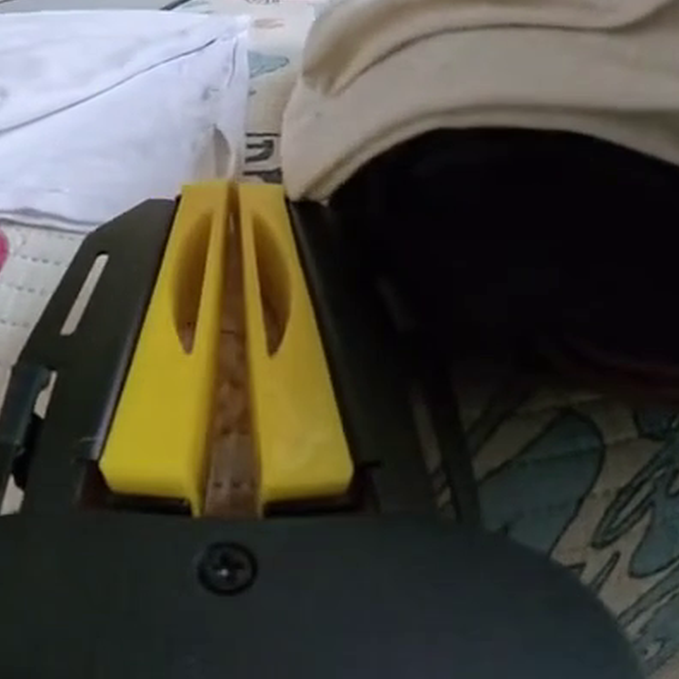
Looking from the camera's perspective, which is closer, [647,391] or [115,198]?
[647,391]

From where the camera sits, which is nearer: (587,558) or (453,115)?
(453,115)

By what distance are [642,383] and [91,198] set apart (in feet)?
0.973

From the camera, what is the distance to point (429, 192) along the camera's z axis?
0.479ft

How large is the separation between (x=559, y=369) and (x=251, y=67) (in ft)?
1.426

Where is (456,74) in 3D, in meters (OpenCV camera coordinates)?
(0.034, -0.068, 0.116)

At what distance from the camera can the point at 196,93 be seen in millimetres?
374

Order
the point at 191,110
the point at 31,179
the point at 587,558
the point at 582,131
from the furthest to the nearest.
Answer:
the point at 191,110, the point at 31,179, the point at 587,558, the point at 582,131

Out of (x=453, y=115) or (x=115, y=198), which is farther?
(x=115, y=198)

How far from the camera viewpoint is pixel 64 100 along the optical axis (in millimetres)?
312

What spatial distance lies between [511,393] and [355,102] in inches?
5.20

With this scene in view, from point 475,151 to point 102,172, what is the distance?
24.5 cm

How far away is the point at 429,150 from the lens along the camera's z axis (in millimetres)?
135

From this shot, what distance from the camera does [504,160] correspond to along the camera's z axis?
13.0cm

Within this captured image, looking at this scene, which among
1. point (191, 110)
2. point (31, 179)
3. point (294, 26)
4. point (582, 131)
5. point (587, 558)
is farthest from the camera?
point (294, 26)

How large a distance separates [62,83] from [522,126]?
1.292ft

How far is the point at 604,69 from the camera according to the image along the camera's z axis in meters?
0.104

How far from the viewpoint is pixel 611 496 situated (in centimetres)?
18.7

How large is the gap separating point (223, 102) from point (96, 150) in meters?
0.129

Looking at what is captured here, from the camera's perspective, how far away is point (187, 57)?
433 millimetres

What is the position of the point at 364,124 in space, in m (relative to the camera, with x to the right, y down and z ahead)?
(0.009, -0.063, 0.136)

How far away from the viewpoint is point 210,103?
0.363m

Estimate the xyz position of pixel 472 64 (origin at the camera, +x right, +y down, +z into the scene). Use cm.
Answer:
(3.9, -7.0, 11.5)
